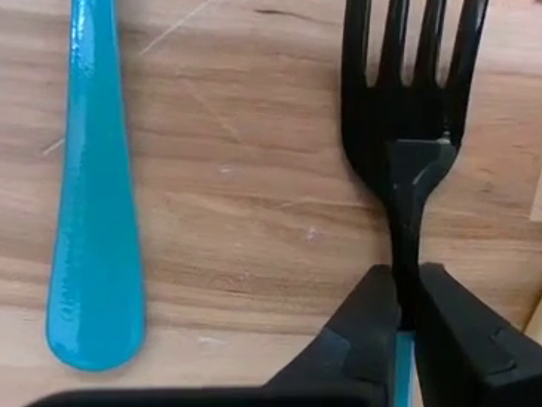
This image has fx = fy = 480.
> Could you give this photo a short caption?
Gripper reaching over cutlery on a tabletop
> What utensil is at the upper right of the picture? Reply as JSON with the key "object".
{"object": "fork"}
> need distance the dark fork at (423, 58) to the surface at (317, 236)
4.3 cm
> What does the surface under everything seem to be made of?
It seems to be made of light brown wood.
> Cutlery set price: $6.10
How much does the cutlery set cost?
The cutlery set costs $6.10.
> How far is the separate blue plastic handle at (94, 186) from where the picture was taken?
10.4 cm
